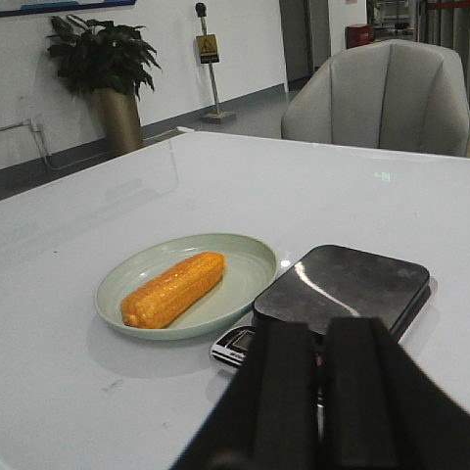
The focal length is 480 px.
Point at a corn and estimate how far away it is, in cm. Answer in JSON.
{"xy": [167, 294], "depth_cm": 48.0}
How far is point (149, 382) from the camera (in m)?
0.428
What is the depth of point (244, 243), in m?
0.600
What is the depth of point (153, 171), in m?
0.967
